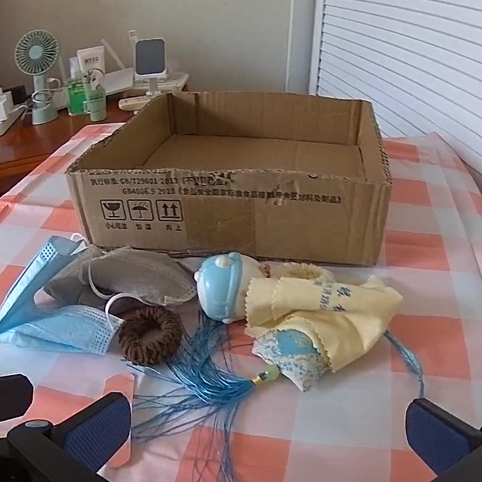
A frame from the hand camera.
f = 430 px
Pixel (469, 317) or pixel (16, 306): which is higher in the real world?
Pixel (16, 306).
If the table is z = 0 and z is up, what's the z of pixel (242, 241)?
Approximately 1.8 cm.
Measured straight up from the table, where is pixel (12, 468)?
Approximately 13.7 cm.
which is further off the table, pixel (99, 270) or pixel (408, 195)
Pixel (99, 270).
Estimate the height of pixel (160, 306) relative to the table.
Approximately 1.5 cm.
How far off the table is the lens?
Approximately 21.1 cm.
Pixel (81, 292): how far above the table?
Approximately 1.6 cm.
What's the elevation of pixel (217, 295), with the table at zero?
Approximately 2.8 cm.
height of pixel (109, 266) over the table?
Approximately 2.6 cm.
